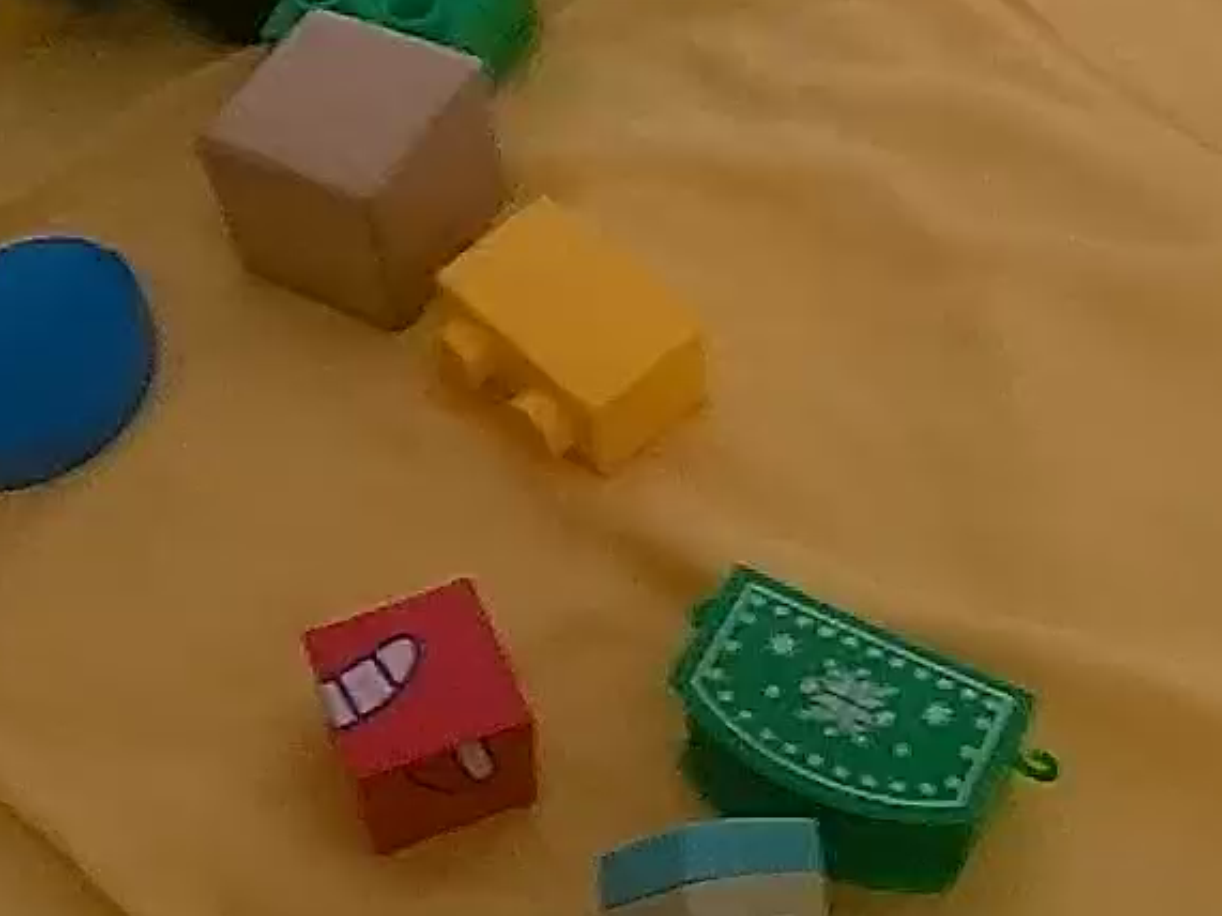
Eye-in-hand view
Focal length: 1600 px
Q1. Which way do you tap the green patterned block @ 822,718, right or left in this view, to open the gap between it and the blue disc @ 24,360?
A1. Right

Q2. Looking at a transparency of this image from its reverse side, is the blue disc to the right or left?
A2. Right

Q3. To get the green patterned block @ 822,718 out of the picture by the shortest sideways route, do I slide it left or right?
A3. Right

